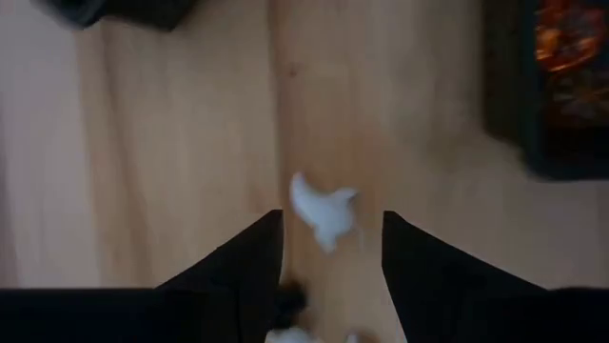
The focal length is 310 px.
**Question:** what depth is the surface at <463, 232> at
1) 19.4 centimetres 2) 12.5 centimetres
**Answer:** 2) 12.5 centimetres

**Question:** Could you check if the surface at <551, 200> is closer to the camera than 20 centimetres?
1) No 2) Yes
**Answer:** 2) Yes

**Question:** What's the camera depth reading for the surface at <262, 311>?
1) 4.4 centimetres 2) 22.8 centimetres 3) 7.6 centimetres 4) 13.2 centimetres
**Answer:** 3) 7.6 centimetres

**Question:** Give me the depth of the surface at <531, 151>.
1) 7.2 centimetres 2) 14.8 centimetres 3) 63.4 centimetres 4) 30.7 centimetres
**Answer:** 1) 7.2 centimetres

